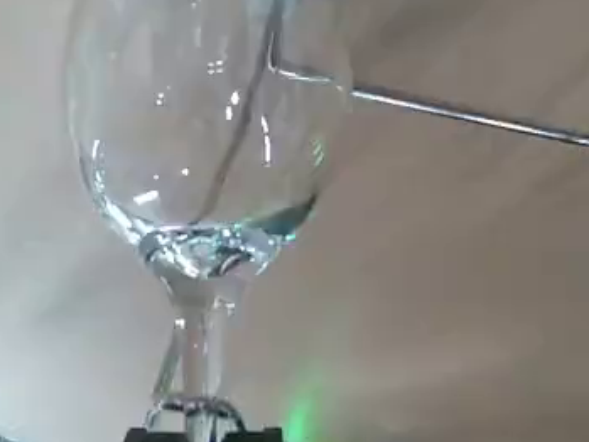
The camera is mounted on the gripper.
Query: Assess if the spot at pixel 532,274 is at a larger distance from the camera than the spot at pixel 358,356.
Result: Nope.
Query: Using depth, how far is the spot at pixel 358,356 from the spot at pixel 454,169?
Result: 338 mm.
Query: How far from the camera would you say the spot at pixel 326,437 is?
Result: 1019 mm.
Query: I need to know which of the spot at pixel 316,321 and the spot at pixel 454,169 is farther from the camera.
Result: The spot at pixel 316,321.
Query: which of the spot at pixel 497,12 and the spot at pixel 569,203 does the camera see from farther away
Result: The spot at pixel 569,203.
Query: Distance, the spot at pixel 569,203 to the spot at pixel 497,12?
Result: 167 mm.
